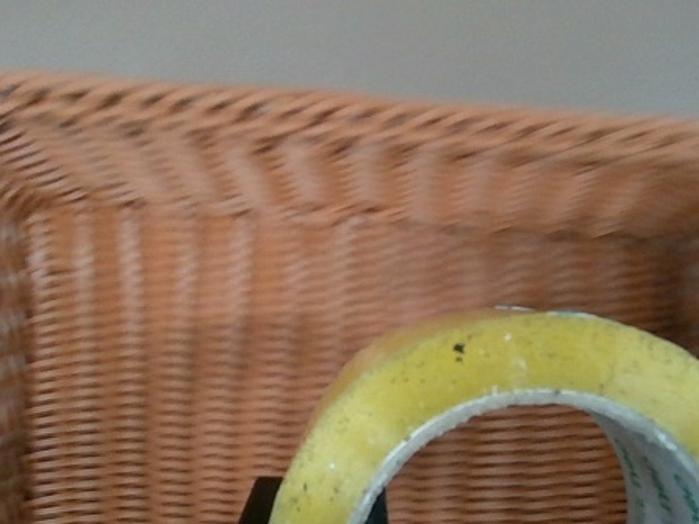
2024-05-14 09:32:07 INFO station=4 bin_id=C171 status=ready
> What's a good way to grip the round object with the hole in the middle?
Pinch the ring's wall, one finger inside the hole.
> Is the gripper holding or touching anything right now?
Yes, it seems to be holding a roll of yellowish tape.
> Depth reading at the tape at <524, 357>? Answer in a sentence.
The tape at <524, 357> appears at a camera distance of 12cm.
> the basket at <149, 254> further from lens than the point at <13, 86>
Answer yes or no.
yes
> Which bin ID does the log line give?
C171
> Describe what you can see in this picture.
A roll of yellowish tape is close to the camera at the lower right, in front of a brown wicker basket with a plain grey surface beyond it.
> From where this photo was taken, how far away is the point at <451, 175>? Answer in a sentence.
Measured from the camera, the point at <451, 175> is 22cm away.
